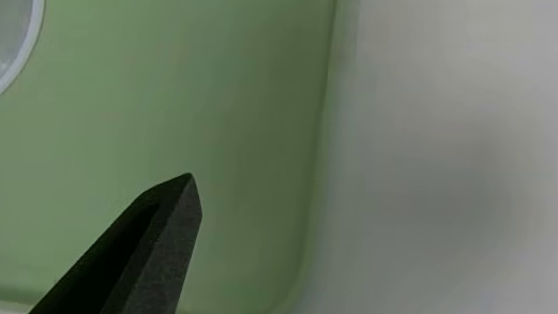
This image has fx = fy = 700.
How far back from the lens is the surface at x=47, y=181? Report lengths in centimeters. Return JSON.
Answer:
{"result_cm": 30.6}
Checking: how far is the surface at x=393, y=177 from my camera right now? Report lengths in centimeters. Return JSON.
Answer:
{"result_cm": 27.0}
Give an estimate of the distance between the surface at x=47, y=181 and the surface at x=213, y=2. Report lengths in centimeters. Return JSON.
Answer:
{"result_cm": 10.1}
Please tell me the depth of the surface at x=213, y=2 as seen from the camera. Report lengths in centimeters. Return JSON.
Answer:
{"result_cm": 30.4}
depth of the surface at x=476, y=143
Report lengths in centimeters. Return JSON.
Answer:
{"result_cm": 26.4}
How far does the surface at x=337, y=129 sit from the surface at x=393, y=177? Report lengths in centimeters. Return JSON.
Answer:
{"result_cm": 3.0}
In this picture, how far from the camera is the surface at x=337, y=129? Report lengths in centimeters. Return JSON.
Answer:
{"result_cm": 28.0}
